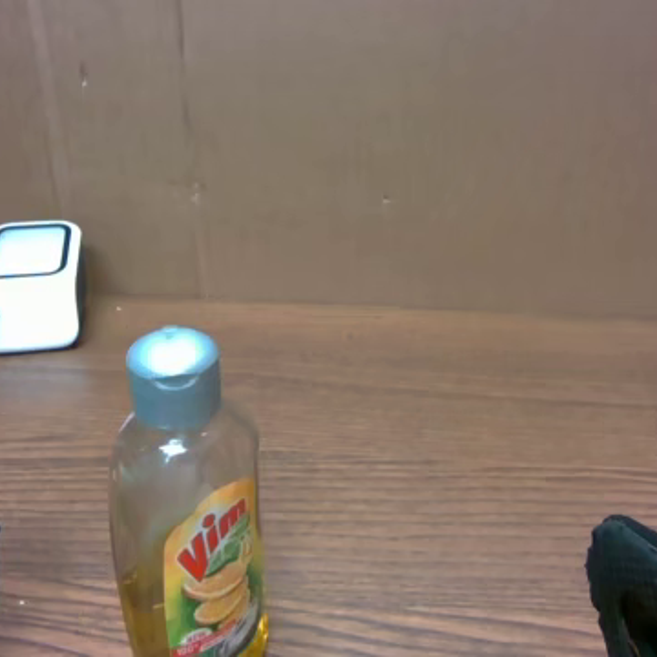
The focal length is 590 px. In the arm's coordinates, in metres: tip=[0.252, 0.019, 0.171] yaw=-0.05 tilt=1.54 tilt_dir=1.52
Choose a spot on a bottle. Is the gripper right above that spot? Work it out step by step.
Bottle: at (185, 468)
Where the gripper would land: below the image
Gap right in the image: about -0.042 m
Gap up in the image: about 0.091 m
Image right, in the arm's axes = (cos(yaw), sin(yaw)) = (cos(-0.05), sin(-0.05)) = (0.999, -0.050)
Image up, in the arm's axes = (-sin(yaw), cos(yaw)) = (0.050, 0.999)
Move = gap right * image right + gap up * image up = -0.042 * (0.999, -0.050) + 0.091 * (0.050, 0.999) = (-0.037, 0.093) m
Target = tip + move = (0.252, 0.019) + (-0.037, 0.093) = (0.215, 0.112) m
Distance to move = sqrt((-0.037)^2 + 0.093^2) = 0.100 m
Lined up (within 0.02 m)? 0.100 >= 0.02, so no
